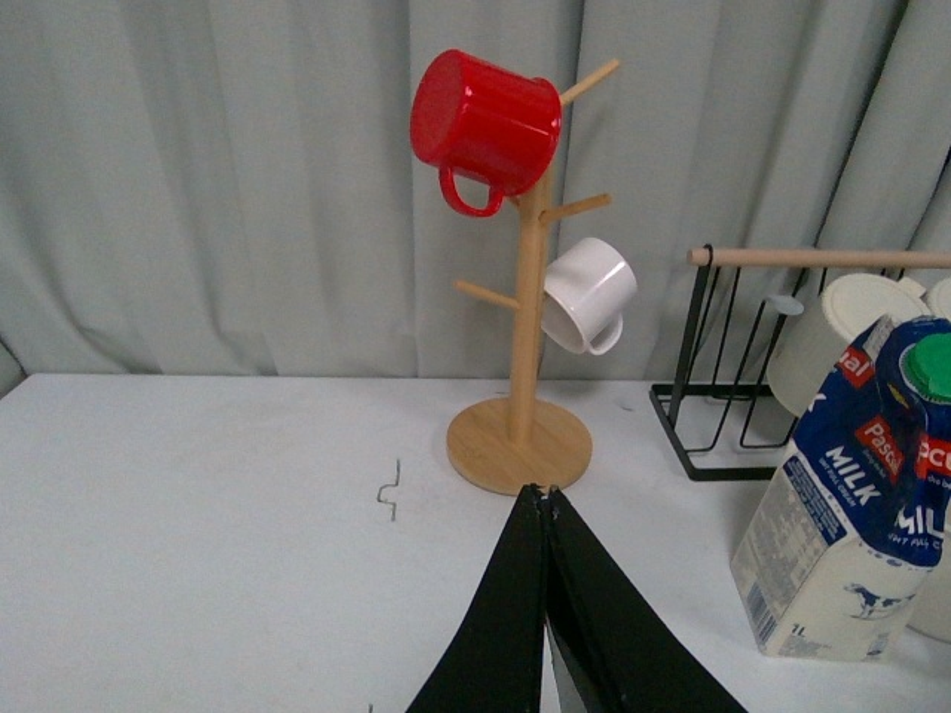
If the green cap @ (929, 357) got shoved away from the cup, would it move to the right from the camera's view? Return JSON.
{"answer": "yes"}
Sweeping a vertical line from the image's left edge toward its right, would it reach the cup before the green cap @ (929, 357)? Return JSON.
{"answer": "yes"}
